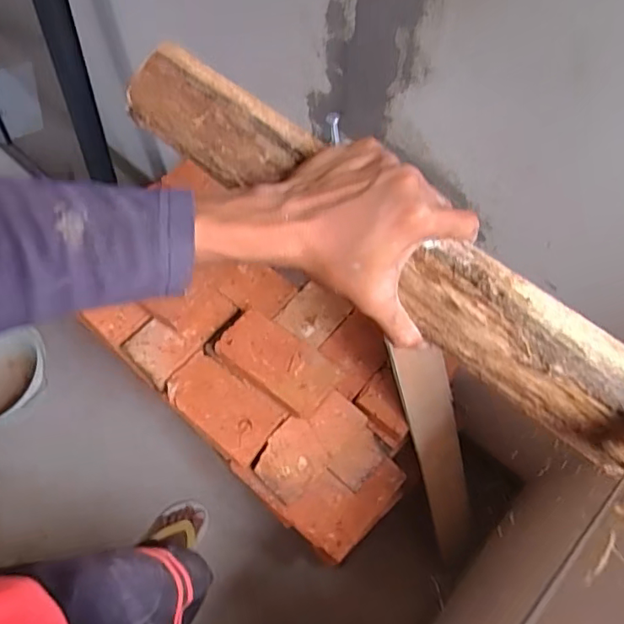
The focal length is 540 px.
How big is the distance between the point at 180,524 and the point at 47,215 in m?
1.02

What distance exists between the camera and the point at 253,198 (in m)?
0.31

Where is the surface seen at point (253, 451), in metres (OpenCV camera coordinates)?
(-0.095, 0.225, 0.870)

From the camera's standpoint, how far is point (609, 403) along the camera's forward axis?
287mm

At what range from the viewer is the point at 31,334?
1.15 meters

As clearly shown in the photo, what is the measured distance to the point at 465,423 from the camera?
1124 millimetres

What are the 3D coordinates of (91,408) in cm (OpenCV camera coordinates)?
(-52.0, 22.8, 127.2)

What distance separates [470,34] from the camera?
53.9cm

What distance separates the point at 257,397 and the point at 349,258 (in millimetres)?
635

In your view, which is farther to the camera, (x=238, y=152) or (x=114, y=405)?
(x=114, y=405)

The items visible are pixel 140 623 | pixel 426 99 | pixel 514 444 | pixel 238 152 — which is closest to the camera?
pixel 238 152

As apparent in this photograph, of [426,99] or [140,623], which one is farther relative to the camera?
[426,99]

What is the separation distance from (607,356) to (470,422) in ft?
2.84

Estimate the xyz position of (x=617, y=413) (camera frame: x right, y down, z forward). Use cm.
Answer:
(16.2, 5.4, 28.5)

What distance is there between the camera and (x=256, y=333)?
0.90 metres

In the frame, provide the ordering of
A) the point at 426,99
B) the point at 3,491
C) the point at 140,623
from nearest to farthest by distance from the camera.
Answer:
the point at 140,623 < the point at 426,99 < the point at 3,491

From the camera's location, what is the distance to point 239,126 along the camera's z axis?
1.190 feet

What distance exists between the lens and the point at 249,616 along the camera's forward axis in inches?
43.44

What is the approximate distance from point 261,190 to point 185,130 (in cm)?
10.5

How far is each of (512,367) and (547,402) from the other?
0.087ft

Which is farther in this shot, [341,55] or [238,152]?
[341,55]

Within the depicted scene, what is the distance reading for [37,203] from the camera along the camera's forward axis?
10.94 inches

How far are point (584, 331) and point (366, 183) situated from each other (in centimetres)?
14.7
